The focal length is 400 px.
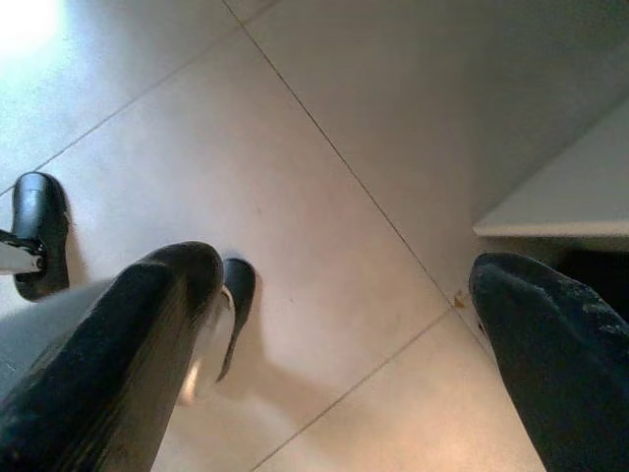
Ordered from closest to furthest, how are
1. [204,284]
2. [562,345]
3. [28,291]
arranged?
[562,345] < [204,284] < [28,291]

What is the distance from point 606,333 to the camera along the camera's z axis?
0.061 m

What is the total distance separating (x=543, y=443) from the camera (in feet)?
0.243

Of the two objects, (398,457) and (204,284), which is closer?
(204,284)

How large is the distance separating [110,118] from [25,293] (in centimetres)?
29.5

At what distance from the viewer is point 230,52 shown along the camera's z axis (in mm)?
613

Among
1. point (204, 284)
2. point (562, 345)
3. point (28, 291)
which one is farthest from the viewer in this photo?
point (28, 291)

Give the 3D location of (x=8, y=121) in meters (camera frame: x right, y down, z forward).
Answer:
(-0.463, -0.164, 0.596)

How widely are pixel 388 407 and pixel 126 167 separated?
0.565 meters

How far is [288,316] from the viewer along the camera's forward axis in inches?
24.82

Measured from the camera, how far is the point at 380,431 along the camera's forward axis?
0.640m

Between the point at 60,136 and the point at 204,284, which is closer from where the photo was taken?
the point at 204,284

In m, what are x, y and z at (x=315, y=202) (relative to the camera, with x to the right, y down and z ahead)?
(0.003, -0.044, 0.628)

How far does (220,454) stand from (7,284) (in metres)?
0.424

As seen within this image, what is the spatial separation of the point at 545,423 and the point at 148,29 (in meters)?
0.700

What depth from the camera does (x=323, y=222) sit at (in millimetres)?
630

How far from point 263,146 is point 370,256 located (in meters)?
0.243

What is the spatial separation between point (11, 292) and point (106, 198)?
20.5 centimetres

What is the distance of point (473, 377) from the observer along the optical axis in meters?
0.648

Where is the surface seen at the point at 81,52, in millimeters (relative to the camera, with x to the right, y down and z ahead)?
(-355, -270, 600)

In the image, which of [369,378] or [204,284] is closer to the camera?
[204,284]

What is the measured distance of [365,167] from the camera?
0.632 metres

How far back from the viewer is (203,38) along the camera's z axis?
610 millimetres
